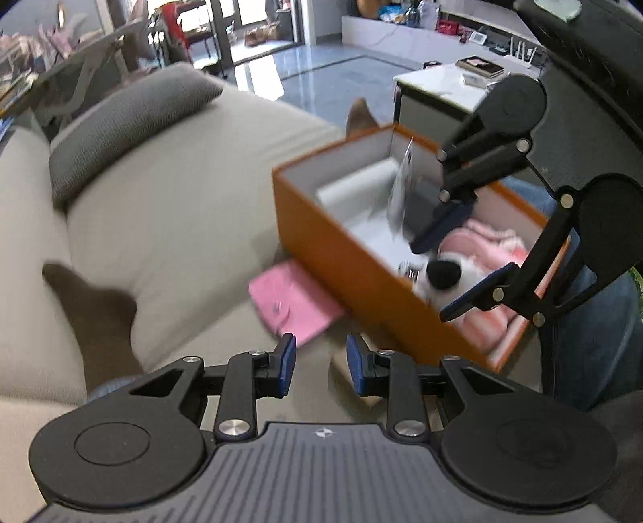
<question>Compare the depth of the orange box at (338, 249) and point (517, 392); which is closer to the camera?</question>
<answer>point (517, 392)</answer>
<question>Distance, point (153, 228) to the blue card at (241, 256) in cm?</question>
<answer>no blue card in view</answer>
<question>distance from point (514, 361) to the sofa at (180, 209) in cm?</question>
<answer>about 52.7cm</answer>
